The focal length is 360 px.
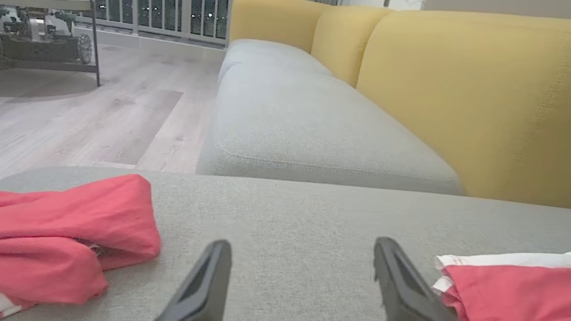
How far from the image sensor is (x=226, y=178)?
0.485m

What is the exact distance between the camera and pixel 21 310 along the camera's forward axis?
0.804ft

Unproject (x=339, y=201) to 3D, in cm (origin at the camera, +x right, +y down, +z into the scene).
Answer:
(6.8, 5.3, 45.8)

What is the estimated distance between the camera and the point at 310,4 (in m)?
2.587

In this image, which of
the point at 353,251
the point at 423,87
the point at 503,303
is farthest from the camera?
the point at 423,87

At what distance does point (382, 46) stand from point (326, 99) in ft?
1.506

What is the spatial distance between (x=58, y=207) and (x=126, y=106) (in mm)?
1724

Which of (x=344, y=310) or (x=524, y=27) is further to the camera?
(x=524, y=27)

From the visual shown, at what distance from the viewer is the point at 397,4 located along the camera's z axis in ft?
6.815

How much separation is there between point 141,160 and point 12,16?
5.548 ft

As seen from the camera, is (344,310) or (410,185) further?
(410,185)

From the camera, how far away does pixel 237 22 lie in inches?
103.65

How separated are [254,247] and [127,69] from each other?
2.603 metres

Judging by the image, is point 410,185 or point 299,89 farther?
point 299,89

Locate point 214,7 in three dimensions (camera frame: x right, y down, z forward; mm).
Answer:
(-641, -1371, 3421)

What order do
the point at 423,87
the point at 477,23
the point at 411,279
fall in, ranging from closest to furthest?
the point at 411,279 < the point at 477,23 < the point at 423,87

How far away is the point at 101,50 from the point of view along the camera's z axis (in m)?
3.001

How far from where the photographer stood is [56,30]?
8.054 ft

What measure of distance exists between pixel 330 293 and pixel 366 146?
52.8 centimetres

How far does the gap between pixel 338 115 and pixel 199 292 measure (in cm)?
91.8

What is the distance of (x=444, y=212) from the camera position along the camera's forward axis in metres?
0.473

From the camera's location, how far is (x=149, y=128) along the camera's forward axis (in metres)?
1.649

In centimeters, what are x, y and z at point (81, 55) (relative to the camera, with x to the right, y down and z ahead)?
(-134.3, -69.0, 247.5)
